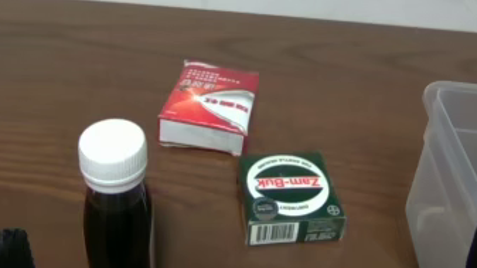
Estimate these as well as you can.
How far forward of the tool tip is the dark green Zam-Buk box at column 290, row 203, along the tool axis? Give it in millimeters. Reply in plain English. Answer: The fingertips would come level with the dark green Zam-Buk box at column 290, row 203 after a forward move of 162 mm.
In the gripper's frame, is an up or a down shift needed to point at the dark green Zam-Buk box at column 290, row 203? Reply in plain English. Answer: In the gripper's frame, the vertical direction toward the dark green Zam-Buk box at column 290, row 203 is down.
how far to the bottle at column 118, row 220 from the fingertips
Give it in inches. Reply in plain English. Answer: The gap between the jaw tips and the bottle at column 118, row 220 is about 5.0 in.
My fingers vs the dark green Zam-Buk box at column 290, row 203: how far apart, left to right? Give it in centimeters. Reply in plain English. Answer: The off-center distance of the dark green Zam-Buk box at column 290, row 203 from the gripper centerline is 3.3 cm right.
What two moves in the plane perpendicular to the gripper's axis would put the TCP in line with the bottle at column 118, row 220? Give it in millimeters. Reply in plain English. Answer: The in-plane displacement from the gripper axis to the bottle at column 118, row 220 amounts to 55 mm left and 74 mm down.
